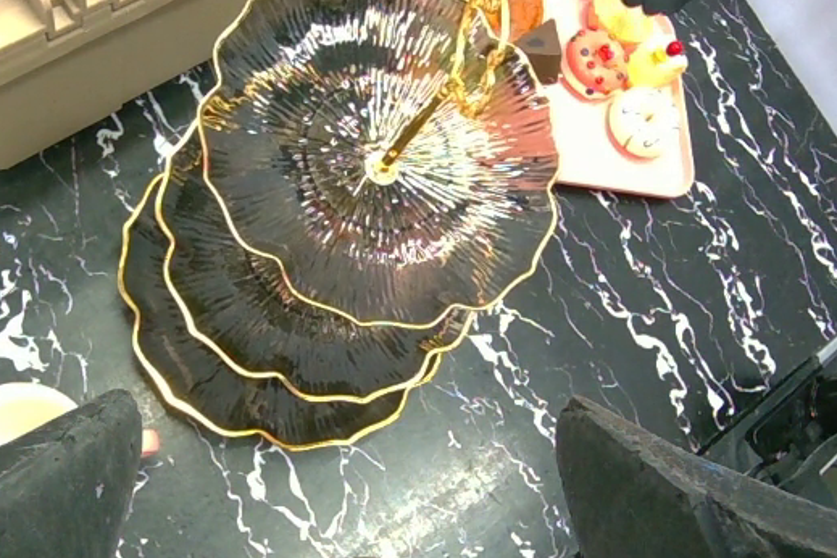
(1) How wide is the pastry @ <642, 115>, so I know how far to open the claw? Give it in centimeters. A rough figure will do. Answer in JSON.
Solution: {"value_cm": 7}
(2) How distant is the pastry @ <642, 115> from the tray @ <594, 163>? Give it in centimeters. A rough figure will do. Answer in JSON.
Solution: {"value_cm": 7}
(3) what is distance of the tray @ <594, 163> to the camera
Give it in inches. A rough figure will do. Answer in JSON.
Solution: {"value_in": 26}
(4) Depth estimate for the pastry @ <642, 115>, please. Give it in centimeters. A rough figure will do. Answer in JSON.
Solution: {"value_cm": 67}
